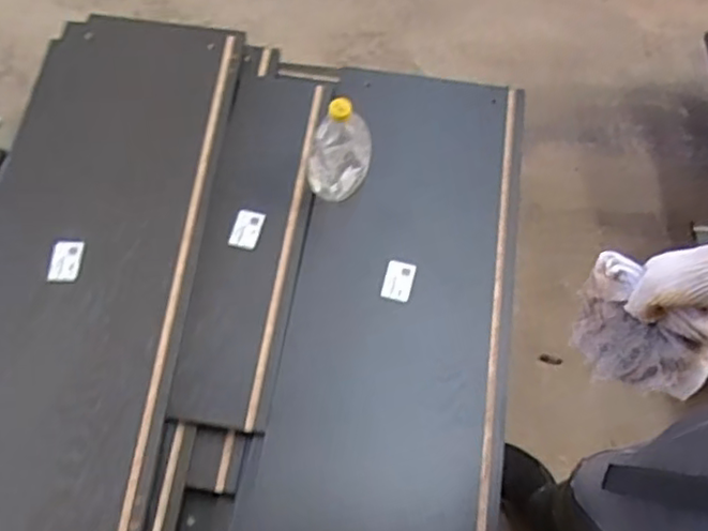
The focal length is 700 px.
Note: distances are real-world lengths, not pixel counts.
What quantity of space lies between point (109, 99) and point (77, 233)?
0.267 m

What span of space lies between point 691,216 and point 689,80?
1.380 feet

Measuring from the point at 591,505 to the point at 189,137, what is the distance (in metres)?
0.825

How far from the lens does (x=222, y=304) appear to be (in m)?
1.011

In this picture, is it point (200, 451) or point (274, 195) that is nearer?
point (200, 451)

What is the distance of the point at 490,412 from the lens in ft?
3.187

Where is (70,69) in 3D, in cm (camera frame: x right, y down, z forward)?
(-47.1, -32.6, 115.1)

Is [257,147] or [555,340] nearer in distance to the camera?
[257,147]

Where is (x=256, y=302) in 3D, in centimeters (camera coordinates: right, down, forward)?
(-14.3, 5.4, 102.8)

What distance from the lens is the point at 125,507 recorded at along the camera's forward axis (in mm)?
867

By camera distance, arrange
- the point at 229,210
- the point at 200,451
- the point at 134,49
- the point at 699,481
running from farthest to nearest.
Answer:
the point at 134,49 > the point at 229,210 > the point at 200,451 > the point at 699,481

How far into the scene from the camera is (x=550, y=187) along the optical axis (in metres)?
1.544

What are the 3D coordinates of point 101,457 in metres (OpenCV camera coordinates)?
(-0.321, 0.244, 0.882)

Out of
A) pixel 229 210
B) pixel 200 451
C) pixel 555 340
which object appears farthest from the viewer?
pixel 555 340

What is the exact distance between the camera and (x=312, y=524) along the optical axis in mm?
914

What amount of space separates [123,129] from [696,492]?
97.1cm

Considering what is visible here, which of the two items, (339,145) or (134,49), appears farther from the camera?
(134,49)

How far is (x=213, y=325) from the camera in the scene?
995 mm

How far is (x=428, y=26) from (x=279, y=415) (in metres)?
1.229

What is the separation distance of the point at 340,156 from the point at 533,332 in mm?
619

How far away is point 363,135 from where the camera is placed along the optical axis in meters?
1.020

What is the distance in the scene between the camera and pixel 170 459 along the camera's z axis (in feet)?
2.989

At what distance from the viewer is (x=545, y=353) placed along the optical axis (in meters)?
1.395
